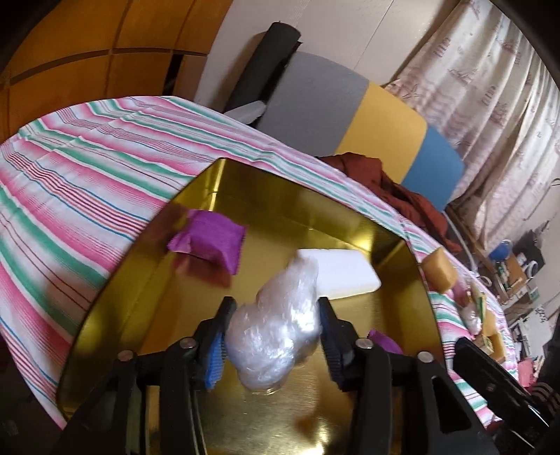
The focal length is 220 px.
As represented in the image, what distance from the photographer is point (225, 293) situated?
170 millimetres

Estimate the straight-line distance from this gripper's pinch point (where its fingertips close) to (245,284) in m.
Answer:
0.058

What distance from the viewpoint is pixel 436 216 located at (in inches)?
23.81

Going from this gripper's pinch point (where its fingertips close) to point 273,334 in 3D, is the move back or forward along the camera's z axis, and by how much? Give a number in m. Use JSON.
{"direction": "back", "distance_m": 0.045}

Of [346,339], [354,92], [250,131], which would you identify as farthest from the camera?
[354,92]

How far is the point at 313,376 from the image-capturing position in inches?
5.72

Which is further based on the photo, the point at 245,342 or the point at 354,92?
the point at 354,92

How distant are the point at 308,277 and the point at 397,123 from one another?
104.8 centimetres

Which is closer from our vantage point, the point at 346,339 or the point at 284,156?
the point at 346,339

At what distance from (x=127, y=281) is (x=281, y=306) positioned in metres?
0.095

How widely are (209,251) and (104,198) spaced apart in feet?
0.475

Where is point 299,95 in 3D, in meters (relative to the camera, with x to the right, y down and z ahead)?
(0.105, -0.655, 0.776)

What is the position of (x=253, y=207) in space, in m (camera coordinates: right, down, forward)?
(-0.027, -0.045, 0.258)

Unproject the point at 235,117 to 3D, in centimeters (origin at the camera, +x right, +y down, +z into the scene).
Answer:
(-11.7, -37.0, 54.0)

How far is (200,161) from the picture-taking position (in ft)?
0.941

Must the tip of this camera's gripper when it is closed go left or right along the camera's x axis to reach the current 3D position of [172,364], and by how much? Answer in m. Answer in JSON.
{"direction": "left", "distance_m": 0.036}

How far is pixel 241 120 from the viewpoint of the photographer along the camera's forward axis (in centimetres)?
55.8

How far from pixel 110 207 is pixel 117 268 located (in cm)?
12.6

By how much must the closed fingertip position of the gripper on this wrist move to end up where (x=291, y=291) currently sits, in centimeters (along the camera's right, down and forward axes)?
(0.8, -1.2, -2.9)

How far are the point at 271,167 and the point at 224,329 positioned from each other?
30.5 centimetres

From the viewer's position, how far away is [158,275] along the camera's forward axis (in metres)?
0.153

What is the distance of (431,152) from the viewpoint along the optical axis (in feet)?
2.671

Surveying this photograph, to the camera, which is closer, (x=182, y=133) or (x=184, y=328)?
(x=184, y=328)

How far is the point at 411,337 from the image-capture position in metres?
0.187

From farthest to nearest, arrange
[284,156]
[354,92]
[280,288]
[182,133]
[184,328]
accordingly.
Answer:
1. [354,92]
2. [284,156]
3. [182,133]
4. [184,328]
5. [280,288]

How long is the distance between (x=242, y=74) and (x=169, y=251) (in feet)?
3.494

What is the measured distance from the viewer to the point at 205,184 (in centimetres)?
20.8
